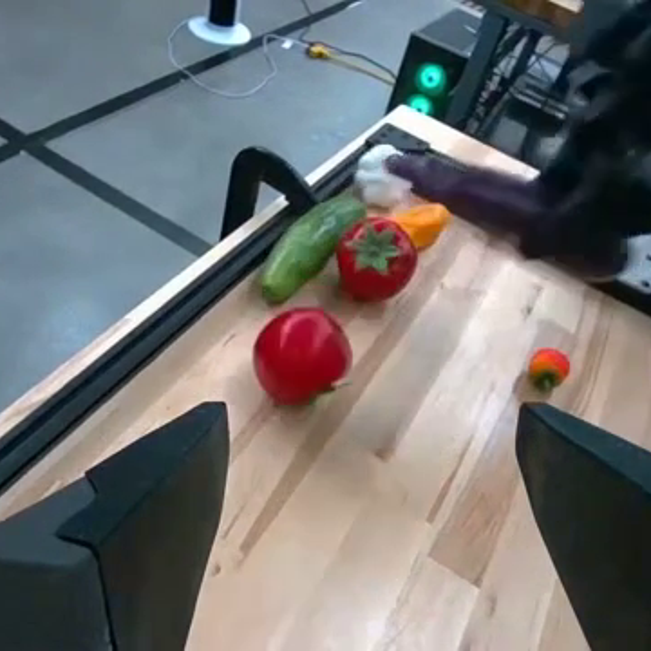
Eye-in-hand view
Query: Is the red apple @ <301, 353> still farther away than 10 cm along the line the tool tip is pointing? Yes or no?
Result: yes
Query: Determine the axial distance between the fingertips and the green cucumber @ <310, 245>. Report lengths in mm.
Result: 402 mm
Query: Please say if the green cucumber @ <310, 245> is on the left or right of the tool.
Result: left
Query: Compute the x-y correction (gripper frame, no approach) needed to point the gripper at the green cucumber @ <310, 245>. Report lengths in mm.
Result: 26 mm to the left, 48 mm down
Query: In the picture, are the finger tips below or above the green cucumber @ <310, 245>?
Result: below
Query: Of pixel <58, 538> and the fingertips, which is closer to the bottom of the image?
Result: pixel <58, 538>
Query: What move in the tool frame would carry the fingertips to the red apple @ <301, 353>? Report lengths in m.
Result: 0.029 m to the left, 0.096 m down, 0.273 m forward
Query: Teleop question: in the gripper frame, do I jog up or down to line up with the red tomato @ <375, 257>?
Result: down
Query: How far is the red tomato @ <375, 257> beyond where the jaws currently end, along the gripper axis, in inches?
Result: 14.9 in
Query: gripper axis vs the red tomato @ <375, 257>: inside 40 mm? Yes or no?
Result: no
